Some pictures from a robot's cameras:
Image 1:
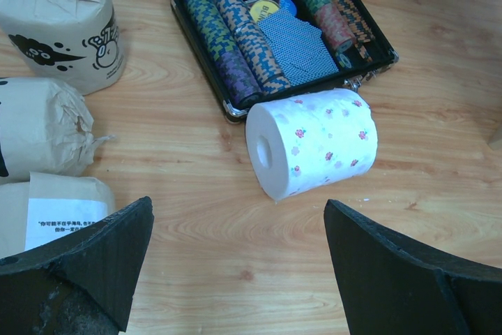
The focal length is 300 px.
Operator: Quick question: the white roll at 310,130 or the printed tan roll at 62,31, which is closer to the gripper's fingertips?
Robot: The white roll
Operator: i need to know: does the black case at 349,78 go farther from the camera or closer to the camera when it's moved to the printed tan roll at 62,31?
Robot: Closer
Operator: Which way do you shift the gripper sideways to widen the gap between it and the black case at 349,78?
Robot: Left
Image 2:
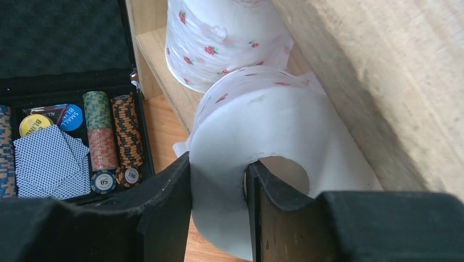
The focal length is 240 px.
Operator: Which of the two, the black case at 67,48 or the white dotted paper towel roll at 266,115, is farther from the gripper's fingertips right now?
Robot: The black case
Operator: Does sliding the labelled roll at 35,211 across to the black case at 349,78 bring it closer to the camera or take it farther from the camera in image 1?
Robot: Farther
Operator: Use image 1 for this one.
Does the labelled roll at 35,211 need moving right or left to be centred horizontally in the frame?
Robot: Right
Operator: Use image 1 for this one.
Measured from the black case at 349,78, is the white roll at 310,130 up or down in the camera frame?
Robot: Down
